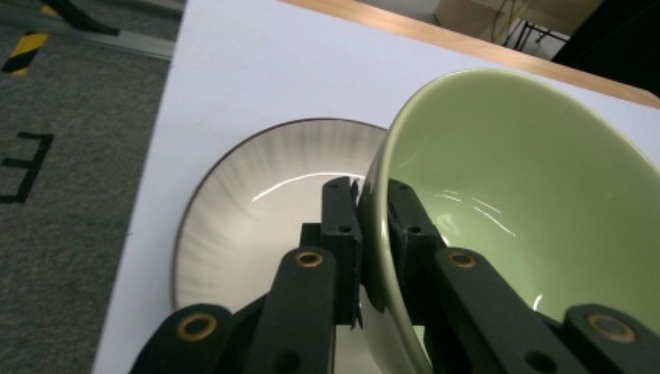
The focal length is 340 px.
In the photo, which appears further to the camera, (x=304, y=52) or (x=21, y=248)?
(x=21, y=248)

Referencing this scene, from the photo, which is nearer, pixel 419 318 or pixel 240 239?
pixel 419 318

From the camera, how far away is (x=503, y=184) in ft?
0.482

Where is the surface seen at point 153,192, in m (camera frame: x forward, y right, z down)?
(0.168, -0.088, 0.003)

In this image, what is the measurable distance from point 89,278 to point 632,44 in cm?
170.6

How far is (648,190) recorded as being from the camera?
0.110 m

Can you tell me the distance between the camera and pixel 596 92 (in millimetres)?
464

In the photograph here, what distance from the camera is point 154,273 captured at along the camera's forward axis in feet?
0.484

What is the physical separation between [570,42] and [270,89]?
1525 mm

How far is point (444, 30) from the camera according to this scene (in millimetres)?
436

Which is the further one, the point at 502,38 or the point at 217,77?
the point at 502,38

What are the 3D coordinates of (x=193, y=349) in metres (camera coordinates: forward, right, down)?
(0.050, -0.020, 0.024)

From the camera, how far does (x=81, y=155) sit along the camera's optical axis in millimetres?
832

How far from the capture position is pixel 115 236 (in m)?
0.755

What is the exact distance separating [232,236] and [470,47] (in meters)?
0.409

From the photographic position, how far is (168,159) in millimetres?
181

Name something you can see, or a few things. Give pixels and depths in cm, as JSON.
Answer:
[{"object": "bowl", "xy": [528, 211], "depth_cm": 14.6}, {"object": "plate", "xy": [265, 211], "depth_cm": 17.7}]

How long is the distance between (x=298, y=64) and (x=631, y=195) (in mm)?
223
